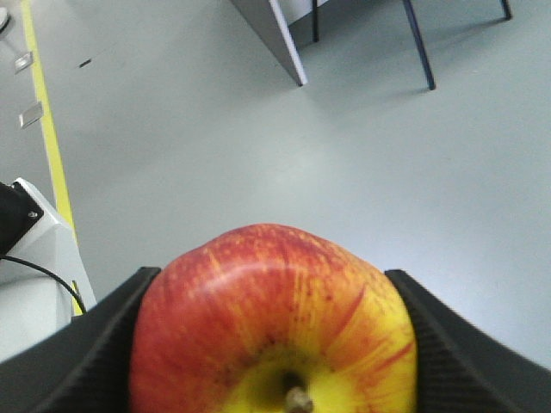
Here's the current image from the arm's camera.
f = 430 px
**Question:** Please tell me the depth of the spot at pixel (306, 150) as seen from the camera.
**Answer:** 141 centimetres

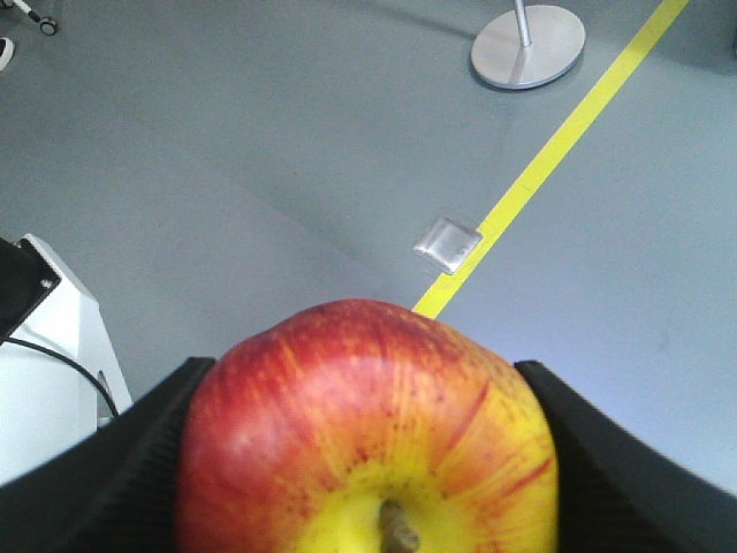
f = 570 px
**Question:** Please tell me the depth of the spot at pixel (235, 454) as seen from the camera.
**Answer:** 9 centimetres

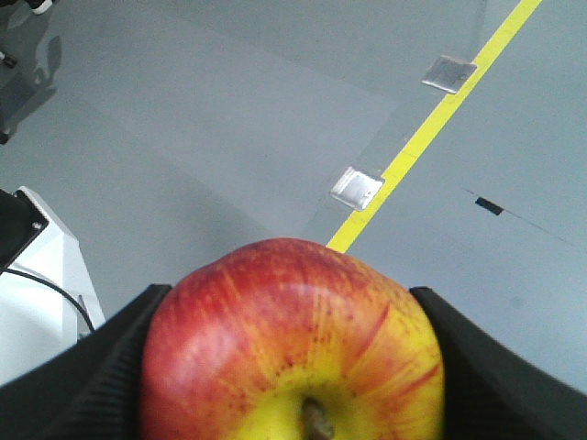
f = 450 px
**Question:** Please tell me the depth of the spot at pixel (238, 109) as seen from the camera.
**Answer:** 161 centimetres

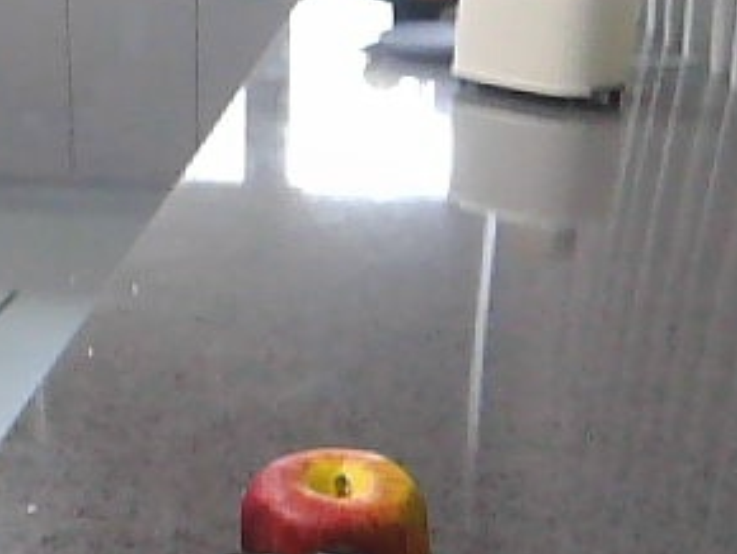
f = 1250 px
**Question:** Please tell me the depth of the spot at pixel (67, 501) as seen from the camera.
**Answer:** 56 centimetres

